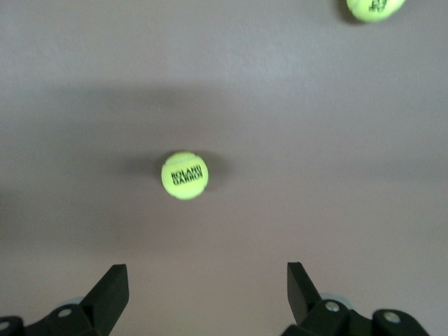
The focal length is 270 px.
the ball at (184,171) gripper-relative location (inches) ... left 1.7, then up 1.3, then forward 8.3
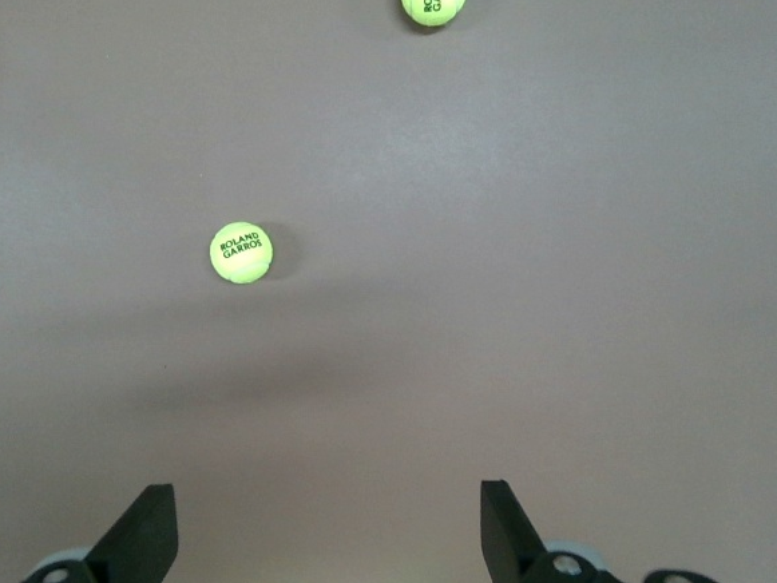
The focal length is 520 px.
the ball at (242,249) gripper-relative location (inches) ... left 4.5, then up 2.8, then forward 15.7
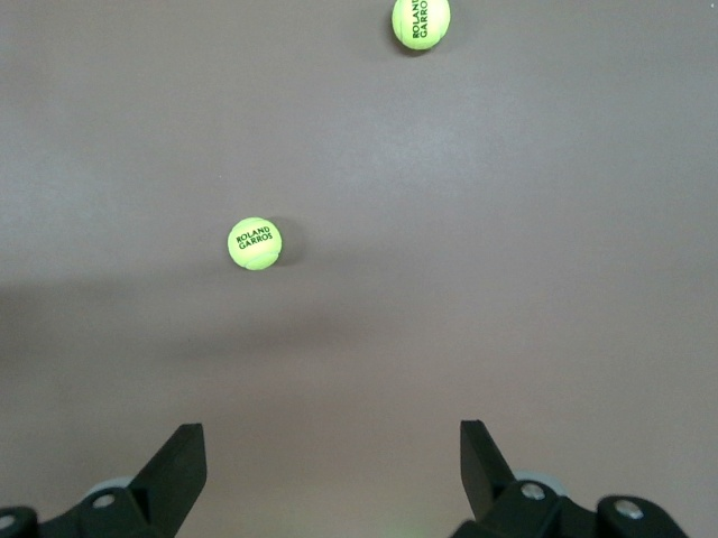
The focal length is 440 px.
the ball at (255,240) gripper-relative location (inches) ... left 4.6, then up 2.1, then forward 15.0
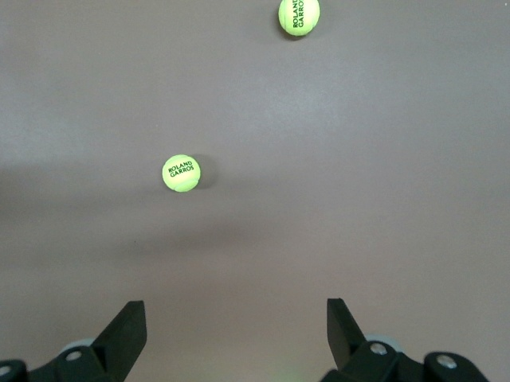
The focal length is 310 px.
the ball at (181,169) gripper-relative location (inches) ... left 4.6, then up 2.2, then forward 15.1
